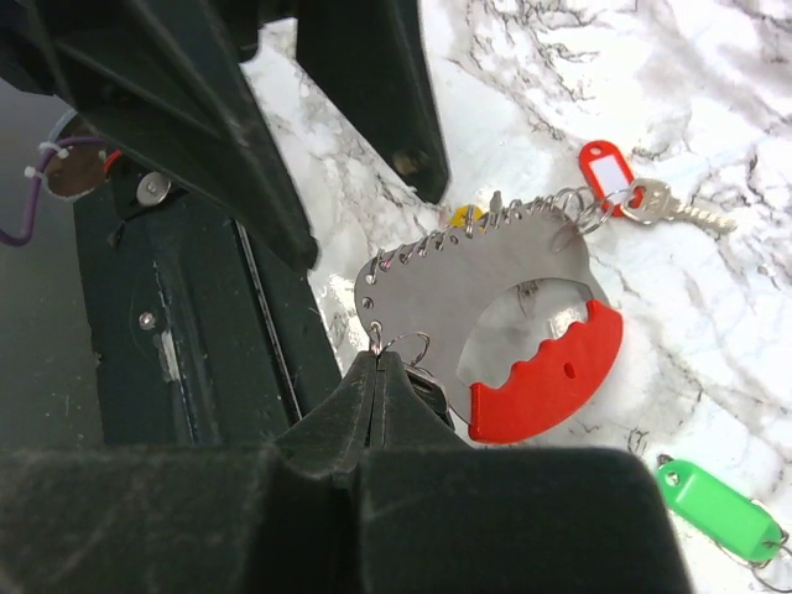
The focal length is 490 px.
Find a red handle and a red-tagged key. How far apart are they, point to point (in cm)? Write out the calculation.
Red handle: pixel (548, 386), depth ≈ 18.7 cm
Red-tagged key: pixel (609, 176), depth ≈ 26.0 cm
Difference across the image ≈ 11.4 cm
Depth difference = 26.0 − 18.7 = 7.3 cm
Straight-line distance = √(difference across the image² + depth difference²) = √(11.4² + 7.3²) = 13.5 cm
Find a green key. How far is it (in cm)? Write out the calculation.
Pixel: (727, 516)
Opposite edges: (702, 531), (730, 488)
Span in the image = √((730 − 702)² + (531 − 488)²) = 51 px
Actual span ≈ 2.2 cm
Depth = focal length × actual span / span in the image = 490 × 2.2 / 51 = 21.1 cm
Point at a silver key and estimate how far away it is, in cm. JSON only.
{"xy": [658, 204], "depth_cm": 24.9}
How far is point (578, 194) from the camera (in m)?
0.264
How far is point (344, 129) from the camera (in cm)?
32.9
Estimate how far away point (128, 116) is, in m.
0.133
